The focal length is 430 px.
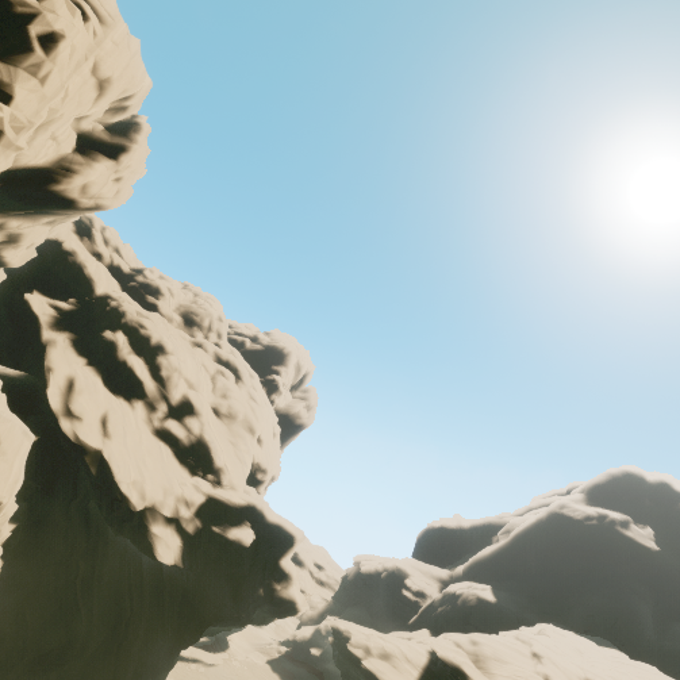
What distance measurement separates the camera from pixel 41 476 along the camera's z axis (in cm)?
2268

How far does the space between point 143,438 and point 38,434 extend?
637 centimetres

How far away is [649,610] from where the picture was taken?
53.1m

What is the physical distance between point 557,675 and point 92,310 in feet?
152

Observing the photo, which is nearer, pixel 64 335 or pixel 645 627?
pixel 64 335

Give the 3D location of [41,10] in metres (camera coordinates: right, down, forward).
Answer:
(-11.64, -12.69, 17.06)

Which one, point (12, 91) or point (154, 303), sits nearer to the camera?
point (12, 91)

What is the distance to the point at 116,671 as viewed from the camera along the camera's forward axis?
22107mm

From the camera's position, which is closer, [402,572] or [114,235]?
[114,235]

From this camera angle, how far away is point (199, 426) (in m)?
33.2

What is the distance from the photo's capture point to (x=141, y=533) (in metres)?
24.0

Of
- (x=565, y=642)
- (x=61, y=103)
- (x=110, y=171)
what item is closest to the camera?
(x=61, y=103)

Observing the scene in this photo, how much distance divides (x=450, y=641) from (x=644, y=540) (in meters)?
42.4

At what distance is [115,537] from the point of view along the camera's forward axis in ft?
82.9

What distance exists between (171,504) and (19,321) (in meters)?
20.1

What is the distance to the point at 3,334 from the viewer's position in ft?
106

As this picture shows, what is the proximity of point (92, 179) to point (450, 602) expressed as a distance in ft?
201

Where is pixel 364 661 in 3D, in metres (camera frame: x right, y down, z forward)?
(1.78, 24.78, 31.77)

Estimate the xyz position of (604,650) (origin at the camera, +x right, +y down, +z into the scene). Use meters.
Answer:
(26.65, 31.61, 43.14)

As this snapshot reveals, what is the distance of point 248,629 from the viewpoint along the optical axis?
70634 millimetres

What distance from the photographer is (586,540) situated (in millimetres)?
60629

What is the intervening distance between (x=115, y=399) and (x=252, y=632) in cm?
6154

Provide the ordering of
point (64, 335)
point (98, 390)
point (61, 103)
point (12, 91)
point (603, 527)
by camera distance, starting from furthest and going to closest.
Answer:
1. point (603, 527)
2. point (64, 335)
3. point (98, 390)
4. point (61, 103)
5. point (12, 91)
